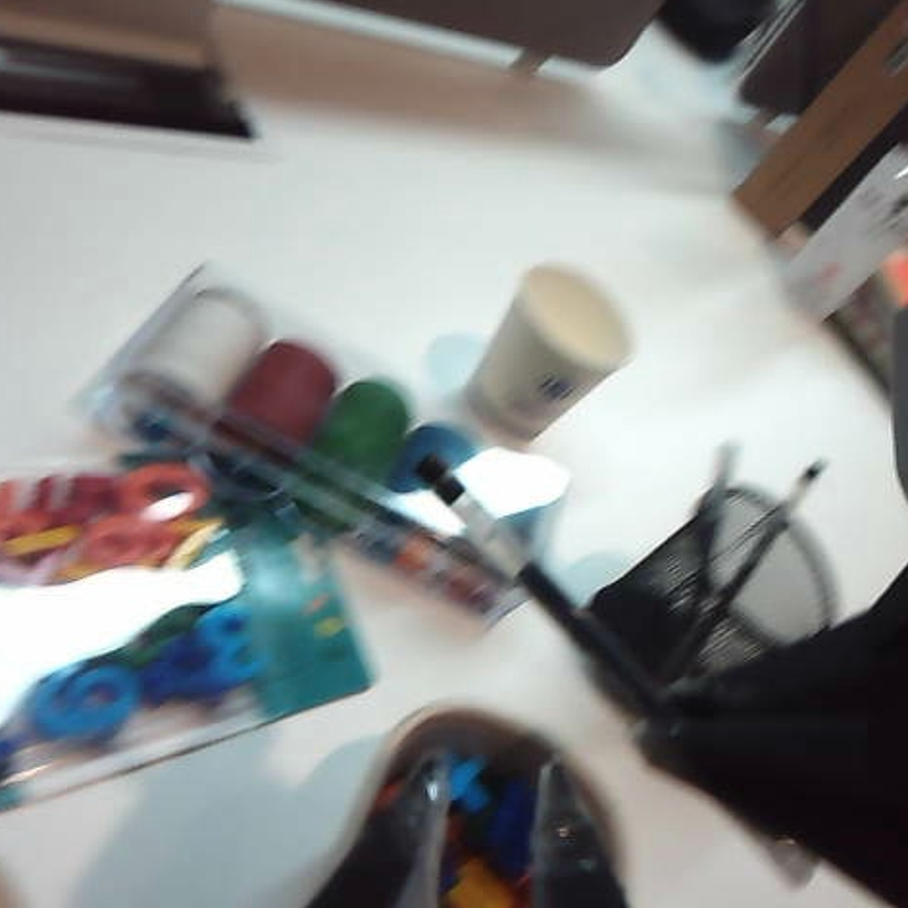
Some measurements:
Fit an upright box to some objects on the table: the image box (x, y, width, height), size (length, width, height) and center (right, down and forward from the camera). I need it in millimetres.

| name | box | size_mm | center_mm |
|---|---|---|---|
| plastic paint jar package | [83, 265, 485, 358] | [206, 123, 42] | [-44, -13, 441] |

